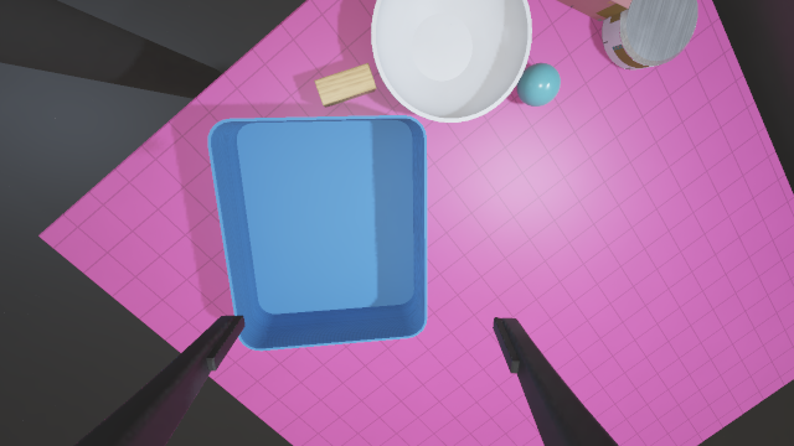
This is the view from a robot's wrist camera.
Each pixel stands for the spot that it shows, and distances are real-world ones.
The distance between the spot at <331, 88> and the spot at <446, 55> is 5.0 inches.
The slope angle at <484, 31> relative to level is 30°.
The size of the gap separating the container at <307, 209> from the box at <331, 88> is 0.4 inches.
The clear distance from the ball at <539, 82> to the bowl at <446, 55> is 0.5 inches.
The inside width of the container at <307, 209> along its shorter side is 7.2 inches.
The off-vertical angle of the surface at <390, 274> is 90°.
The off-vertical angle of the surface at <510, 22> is 36°.
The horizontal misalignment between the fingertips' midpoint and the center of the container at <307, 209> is 1.9 inches.
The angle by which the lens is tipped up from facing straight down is 16°.
